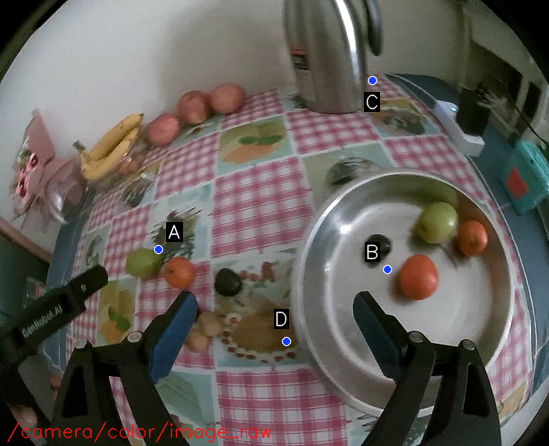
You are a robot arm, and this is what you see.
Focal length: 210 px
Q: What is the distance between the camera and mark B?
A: 0.183 meters
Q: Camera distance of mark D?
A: 0.180 meters
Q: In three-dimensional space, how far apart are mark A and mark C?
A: 0.540 meters
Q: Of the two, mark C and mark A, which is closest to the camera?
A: Mark A
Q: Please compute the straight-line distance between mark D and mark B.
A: 0.119 meters
